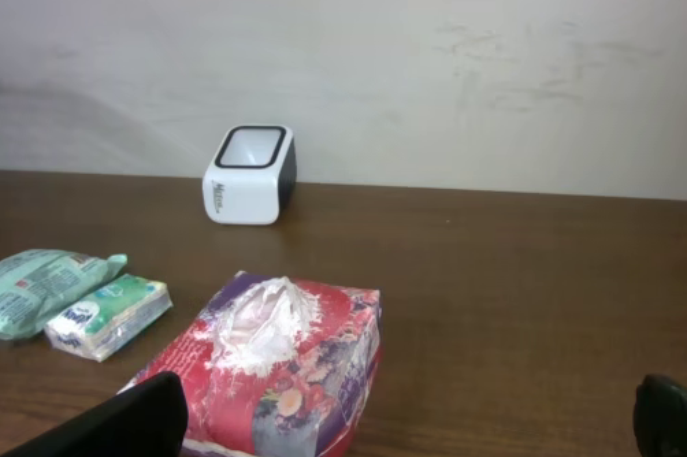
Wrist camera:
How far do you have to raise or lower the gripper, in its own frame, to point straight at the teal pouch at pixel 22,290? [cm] Down 11.0 centimetres.
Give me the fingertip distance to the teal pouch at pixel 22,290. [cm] Roughly 38.6 centimetres.
